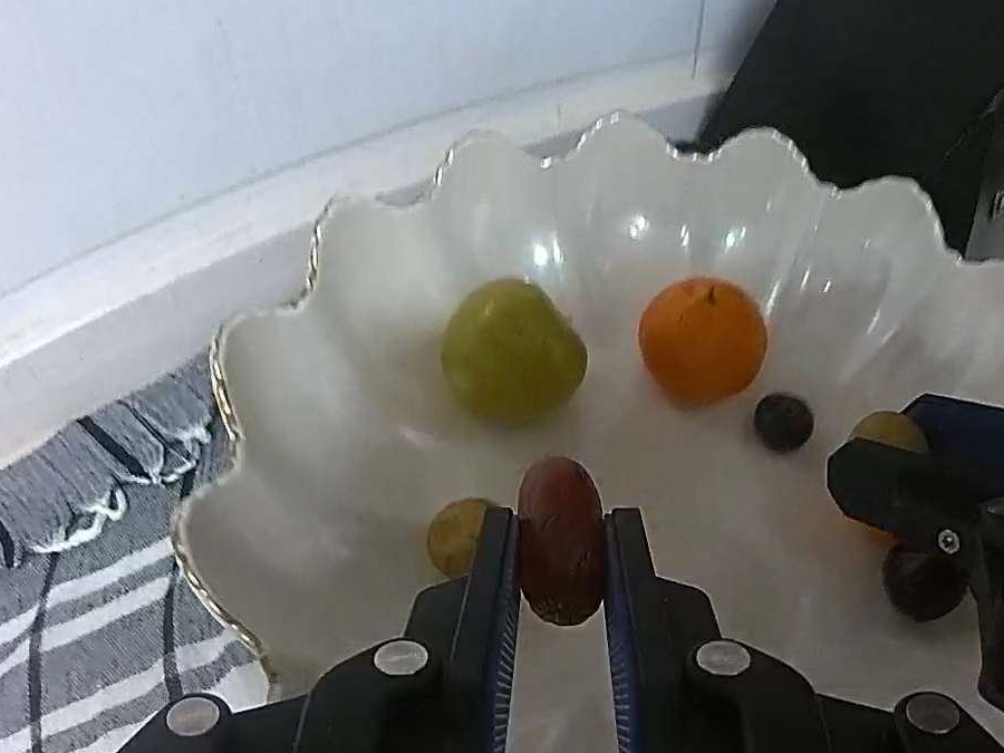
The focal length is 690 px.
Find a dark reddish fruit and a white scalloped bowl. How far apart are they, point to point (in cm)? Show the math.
Dark reddish fruit: at (558, 499), depth ≈ 12.1 cm
White scalloped bowl: at (354, 443), depth ≈ 20.8 cm
Gap in the image plane ≈ 6.4 cm
Depth gap = 20.8 - 12.1 = 8.7 cm
Distance = sqrt(gap in the image plane^2 + depth gap^2) = sqrt(6.4^2 + 8.7^2) = 10.8 cm
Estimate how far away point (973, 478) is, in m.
0.114
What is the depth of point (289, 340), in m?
0.196
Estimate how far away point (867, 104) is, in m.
0.258
